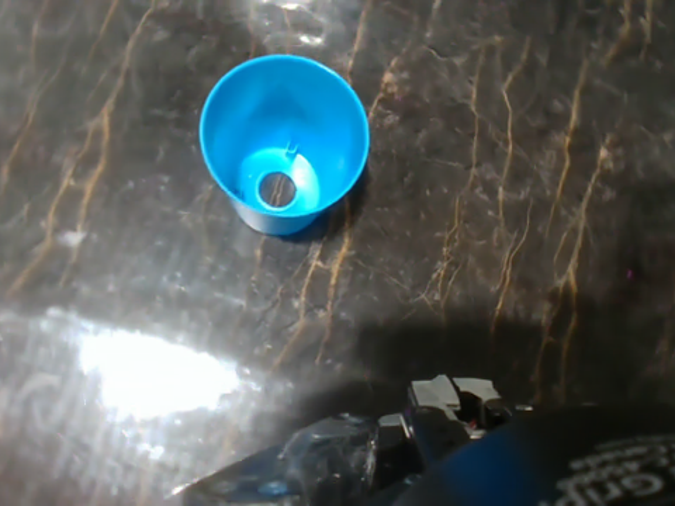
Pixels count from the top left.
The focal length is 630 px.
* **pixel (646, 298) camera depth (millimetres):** 397
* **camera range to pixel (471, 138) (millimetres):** 400
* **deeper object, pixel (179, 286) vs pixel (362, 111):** pixel (179, 286)
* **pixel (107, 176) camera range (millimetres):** 365
